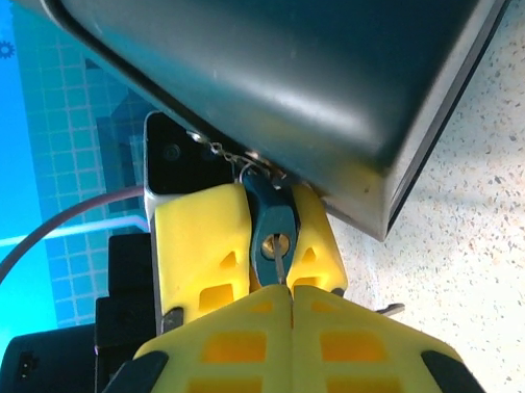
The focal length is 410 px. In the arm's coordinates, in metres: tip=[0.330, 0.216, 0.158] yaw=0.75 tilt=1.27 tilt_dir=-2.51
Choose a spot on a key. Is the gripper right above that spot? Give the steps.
Key: pixel (280, 265)
Spot straight below the gripper: right of the image
Error right in the image ≈ -0.022 m
Error up in the image ≈ -0.005 m
Image right, in the arm's axes = (cos(yaw), sin(yaw)) = (cos(0.75), sin(0.75)) = (0.732, 0.682)
Image up, in the arm's axes = (-sin(yaw), cos(yaw)) = (-0.682, 0.732)
Move = error right · image right + error up · image up = -0.022 · (0.732, 0.682) + (-0.005) · (-0.682, 0.732) = (-0.013, -0.019) m
New position = tip + move = (0.330, 0.216) + (-0.013, -0.019) = (0.317, 0.197) m
Distance to move = √((-0.013)² + (-0.019)²) = 0.023 m
Lined up (within 0.02 m)? 0.023 ≥ 0.02, so no
